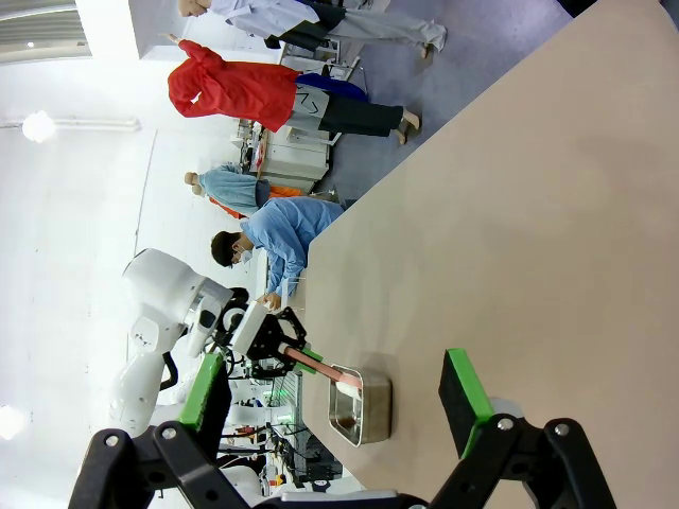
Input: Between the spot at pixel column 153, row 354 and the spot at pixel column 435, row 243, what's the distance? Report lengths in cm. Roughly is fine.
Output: 47 centimeters.
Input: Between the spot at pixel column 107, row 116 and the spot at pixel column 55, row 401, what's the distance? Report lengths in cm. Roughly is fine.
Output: 320 centimeters.
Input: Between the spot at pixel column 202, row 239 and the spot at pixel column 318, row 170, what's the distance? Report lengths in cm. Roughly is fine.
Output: 148 centimeters.
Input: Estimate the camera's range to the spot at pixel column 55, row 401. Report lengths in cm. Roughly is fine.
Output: 313 centimeters.
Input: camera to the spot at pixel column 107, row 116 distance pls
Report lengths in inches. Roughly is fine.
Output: 141 inches.
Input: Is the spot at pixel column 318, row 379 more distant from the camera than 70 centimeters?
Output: Yes.
